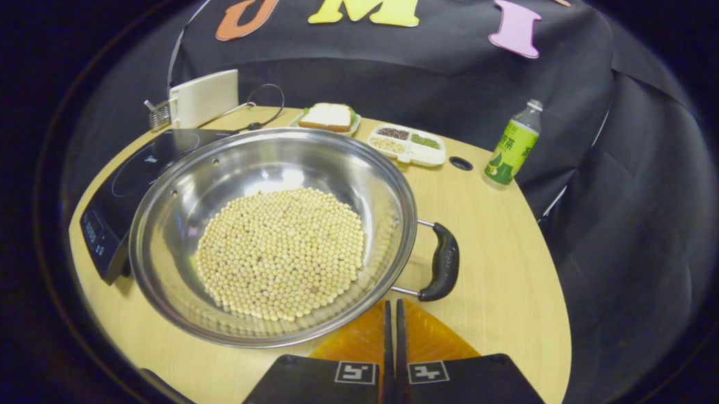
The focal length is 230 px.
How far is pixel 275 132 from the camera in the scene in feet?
0.804

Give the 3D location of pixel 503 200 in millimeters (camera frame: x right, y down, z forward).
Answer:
(252, -7, 335)

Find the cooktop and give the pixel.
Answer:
(123, 190)

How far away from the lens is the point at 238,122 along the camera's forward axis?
19.32 inches

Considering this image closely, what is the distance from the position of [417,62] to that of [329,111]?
0.321 metres

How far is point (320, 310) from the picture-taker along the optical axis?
14.9 cm

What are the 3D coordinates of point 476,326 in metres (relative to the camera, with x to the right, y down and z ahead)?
(0.110, 0.137, 0.161)

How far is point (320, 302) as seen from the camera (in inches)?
6.12

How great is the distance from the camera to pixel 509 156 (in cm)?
31.4

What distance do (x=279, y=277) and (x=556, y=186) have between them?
0.881m

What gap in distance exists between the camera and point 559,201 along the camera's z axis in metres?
0.567

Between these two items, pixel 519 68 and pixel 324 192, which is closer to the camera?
pixel 324 192

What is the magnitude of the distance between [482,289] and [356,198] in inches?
7.03

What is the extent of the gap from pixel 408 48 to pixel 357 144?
1.738ft

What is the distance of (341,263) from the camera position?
187mm

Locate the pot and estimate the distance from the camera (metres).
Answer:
(271,235), 0.205 metres

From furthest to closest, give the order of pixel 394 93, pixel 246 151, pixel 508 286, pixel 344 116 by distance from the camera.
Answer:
pixel 394 93 → pixel 344 116 → pixel 246 151 → pixel 508 286

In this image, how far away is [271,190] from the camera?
0.826ft

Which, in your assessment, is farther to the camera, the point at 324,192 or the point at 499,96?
the point at 499,96
